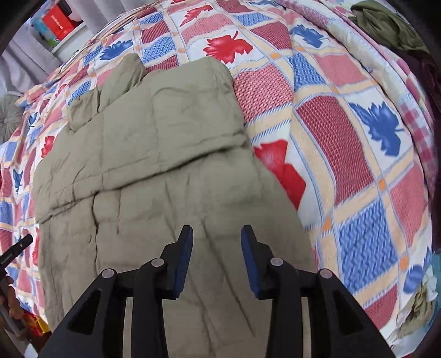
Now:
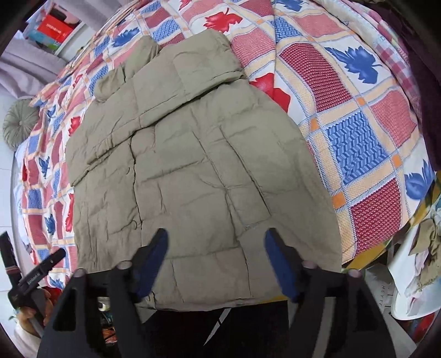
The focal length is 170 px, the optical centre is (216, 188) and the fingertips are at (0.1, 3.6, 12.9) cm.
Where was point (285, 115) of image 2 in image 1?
[295, 215]
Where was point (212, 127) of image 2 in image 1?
[192, 218]
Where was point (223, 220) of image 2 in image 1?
[197, 335]
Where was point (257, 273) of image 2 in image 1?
out of view
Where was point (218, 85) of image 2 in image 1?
[207, 154]
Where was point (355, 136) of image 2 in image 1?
[368, 236]
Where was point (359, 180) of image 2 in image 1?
[360, 291]
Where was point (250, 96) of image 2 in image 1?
[252, 180]
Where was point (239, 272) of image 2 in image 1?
out of view
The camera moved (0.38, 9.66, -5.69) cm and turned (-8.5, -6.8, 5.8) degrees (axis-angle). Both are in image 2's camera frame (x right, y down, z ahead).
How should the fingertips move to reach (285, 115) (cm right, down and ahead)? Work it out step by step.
Match in image 1: (295, 215)
Lens distortion: too large to triangulate
Depth ≈ 19.7 cm
Right of the camera ≈ 9.2 cm
Down from the camera ≈ -9.6 cm
Offset = (right, down, depth) - fingertips = (9.2, -9.6, 19.7) - (0.1, 3.6, 12.9) = (9.1, -13.2, 6.8) cm
Would the fingertips close on that exact spot? no
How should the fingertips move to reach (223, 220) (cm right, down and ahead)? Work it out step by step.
Match in image 1: (197, 335)
Lens distortion: too large to triangulate
Depth ≈ 21.0 cm
Right of the camera = (x - centre x) · depth / focal length = (223 - 216) · 21.0 / 170 = 0.9 cm
Down from the camera = (y - centre y) · depth / focal length = (220 - 188) · 21.0 / 170 = 4.0 cm
Offset = (right, down, depth) - fingertips = (0.9, 4.0, 21.0) - (0.1, 3.6, 12.9) = (0.8, 0.4, 8.1) cm
Would the fingertips close on that exact spot? no
